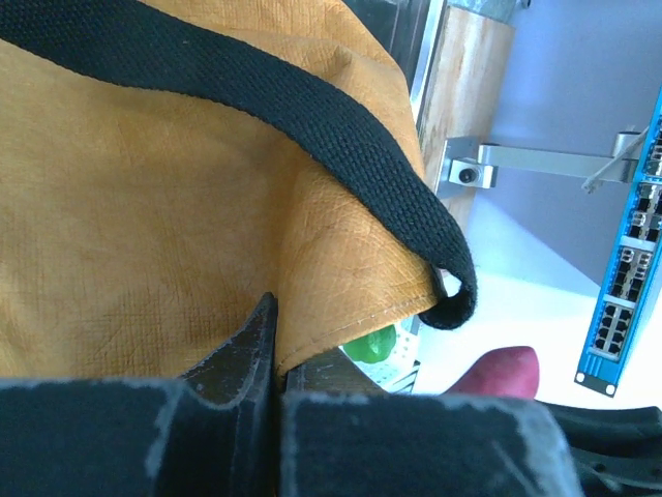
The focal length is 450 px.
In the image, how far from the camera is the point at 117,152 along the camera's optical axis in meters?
0.166

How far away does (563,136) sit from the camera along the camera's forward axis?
764 mm

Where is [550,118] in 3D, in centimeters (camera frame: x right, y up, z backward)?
(37.2, 22.0, -77.3)

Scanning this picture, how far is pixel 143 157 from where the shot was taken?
6.59 inches

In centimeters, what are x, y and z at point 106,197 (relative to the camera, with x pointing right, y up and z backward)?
(-8.5, 1.9, -16.4)

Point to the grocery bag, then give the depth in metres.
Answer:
[79, 217], 0.161 metres

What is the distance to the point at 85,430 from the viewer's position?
3.1 cm

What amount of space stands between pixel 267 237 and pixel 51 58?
0.283 feet

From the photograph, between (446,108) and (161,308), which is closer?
(161,308)

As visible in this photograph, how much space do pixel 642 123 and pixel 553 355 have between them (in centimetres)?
40.5

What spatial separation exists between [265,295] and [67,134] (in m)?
0.099

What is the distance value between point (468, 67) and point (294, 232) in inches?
25.24

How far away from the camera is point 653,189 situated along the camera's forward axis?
0.465m

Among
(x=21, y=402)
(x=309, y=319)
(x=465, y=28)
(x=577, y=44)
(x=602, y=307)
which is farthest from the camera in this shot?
(x=577, y=44)

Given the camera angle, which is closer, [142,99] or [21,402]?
[21,402]

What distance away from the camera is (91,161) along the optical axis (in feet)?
0.541

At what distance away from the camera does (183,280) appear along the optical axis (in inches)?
6.16

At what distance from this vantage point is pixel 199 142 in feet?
0.551
